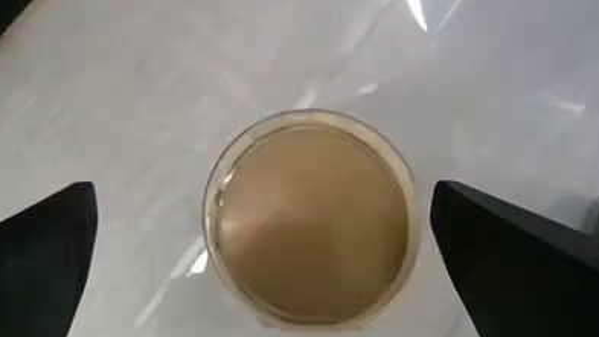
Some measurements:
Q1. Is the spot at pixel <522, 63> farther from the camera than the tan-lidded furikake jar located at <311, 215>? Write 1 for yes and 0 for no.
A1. 1

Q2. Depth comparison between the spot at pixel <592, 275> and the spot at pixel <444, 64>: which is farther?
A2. The spot at pixel <444, 64>

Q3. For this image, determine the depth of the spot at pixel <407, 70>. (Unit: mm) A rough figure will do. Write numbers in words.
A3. Two hundred seventy millimetres

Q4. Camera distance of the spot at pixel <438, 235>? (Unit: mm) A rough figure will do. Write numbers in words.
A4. One hundred sixteen millimetres

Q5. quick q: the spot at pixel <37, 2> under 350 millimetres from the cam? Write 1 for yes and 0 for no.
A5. 1

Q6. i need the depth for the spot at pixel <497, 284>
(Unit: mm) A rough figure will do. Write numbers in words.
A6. Ninety-six millimetres

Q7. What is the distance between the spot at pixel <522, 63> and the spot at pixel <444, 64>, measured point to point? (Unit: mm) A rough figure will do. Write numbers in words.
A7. Forty millimetres

